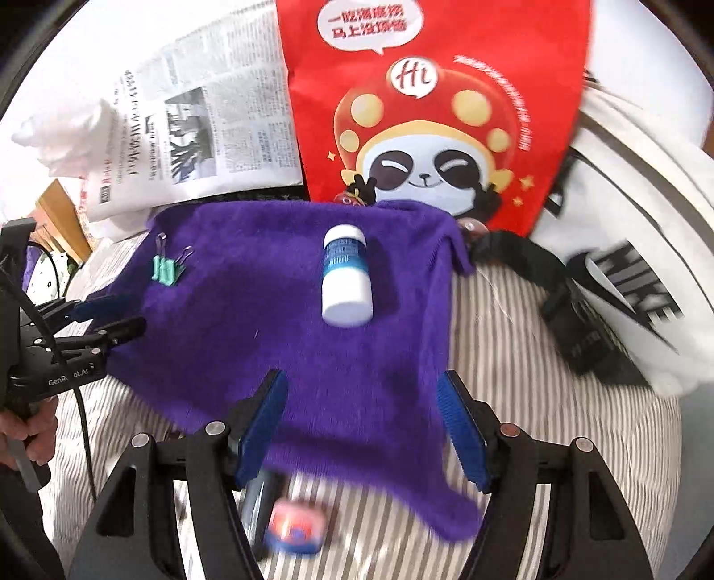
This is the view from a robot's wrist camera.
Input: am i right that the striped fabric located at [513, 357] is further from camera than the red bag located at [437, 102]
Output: yes
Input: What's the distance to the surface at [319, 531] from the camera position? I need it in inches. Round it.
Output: 5 inches
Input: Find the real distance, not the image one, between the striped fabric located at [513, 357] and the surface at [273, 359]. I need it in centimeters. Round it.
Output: 19 centimeters
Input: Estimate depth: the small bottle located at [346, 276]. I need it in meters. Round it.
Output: 0.19 meters
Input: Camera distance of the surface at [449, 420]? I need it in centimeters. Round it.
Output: 9 centimeters
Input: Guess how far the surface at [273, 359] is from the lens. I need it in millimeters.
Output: 196 millimeters
